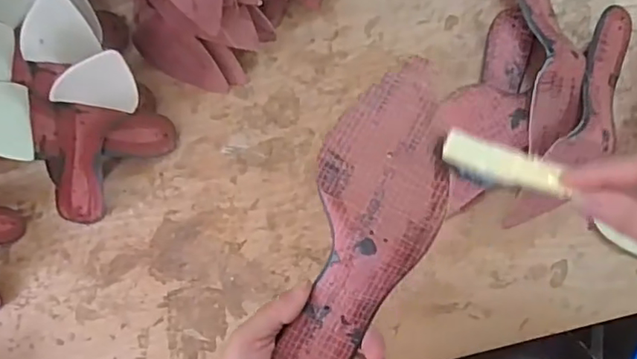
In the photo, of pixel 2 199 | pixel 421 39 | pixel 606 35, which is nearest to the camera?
pixel 606 35

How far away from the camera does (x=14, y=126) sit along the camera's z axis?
68.3 centimetres

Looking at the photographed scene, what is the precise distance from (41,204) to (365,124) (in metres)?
0.585

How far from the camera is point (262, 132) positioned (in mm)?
717

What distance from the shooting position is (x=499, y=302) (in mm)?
615

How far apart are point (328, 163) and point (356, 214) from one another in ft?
0.120

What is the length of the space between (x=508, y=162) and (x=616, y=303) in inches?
15.05

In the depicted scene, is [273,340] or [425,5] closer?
[273,340]

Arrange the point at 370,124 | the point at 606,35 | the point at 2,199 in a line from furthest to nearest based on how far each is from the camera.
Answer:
the point at 2,199, the point at 606,35, the point at 370,124

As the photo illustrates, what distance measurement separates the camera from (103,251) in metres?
0.740

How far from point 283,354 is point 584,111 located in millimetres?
422

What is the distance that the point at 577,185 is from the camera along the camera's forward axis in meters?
0.311

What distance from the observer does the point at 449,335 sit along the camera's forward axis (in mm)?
629

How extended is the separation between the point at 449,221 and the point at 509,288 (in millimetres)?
103

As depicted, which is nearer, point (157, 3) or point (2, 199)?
point (157, 3)

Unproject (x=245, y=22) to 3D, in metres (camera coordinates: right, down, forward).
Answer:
(-0.083, -0.184, 0.693)

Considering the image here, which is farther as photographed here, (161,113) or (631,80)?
(161,113)

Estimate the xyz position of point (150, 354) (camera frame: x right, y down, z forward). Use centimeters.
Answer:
(-21.1, 22.4, 70.7)

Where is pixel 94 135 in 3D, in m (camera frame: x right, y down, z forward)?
(-0.265, -0.049, 0.697)

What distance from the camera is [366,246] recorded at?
0.335 meters

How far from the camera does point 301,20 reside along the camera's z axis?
73.4 centimetres

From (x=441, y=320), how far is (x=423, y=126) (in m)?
0.348

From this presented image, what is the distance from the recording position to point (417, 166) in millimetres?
348
